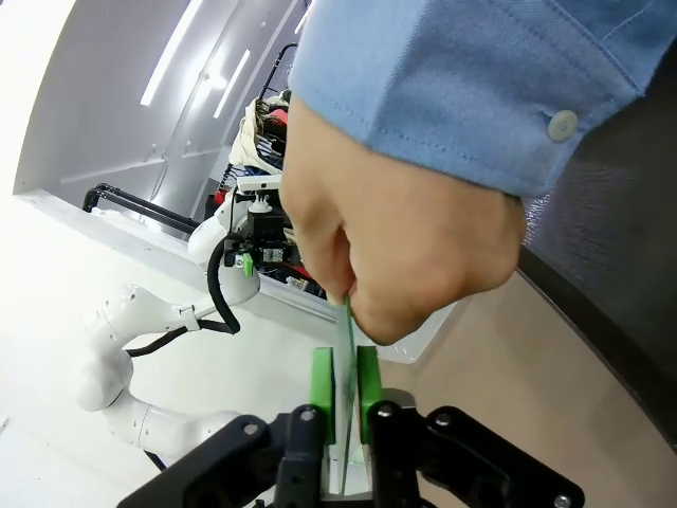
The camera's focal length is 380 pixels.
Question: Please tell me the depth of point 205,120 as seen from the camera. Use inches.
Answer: 179.6 in

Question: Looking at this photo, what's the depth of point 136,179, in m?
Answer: 3.281 m

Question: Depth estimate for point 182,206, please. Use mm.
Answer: 5212 mm

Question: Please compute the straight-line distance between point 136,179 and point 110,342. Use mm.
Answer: 3162 mm

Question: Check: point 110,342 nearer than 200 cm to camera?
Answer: yes

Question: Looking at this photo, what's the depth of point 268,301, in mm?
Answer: 2015 mm

